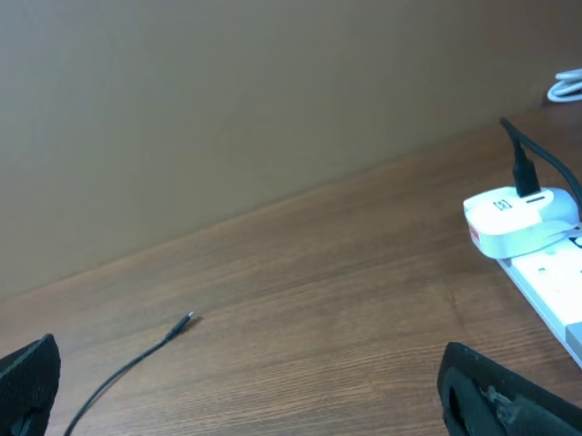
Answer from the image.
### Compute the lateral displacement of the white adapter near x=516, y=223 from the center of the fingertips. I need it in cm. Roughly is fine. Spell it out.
Right: nineteen centimetres

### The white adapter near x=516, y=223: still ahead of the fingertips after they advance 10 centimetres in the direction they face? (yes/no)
Yes

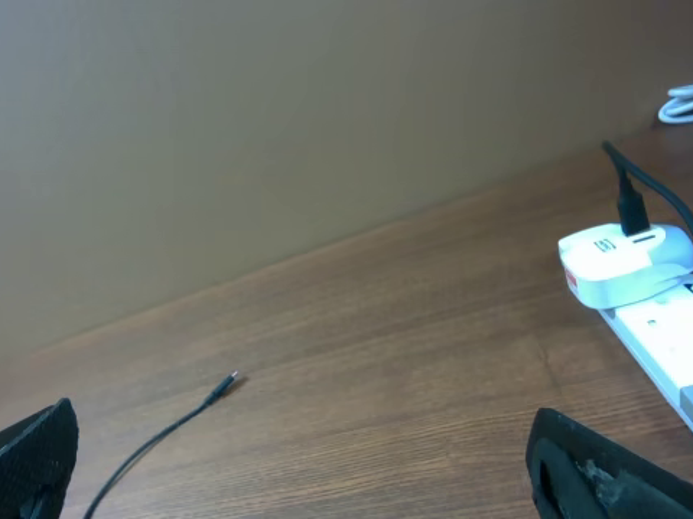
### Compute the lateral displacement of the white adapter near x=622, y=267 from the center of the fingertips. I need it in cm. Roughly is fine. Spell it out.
Right: twenty centimetres

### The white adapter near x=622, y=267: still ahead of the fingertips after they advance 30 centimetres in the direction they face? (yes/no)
No

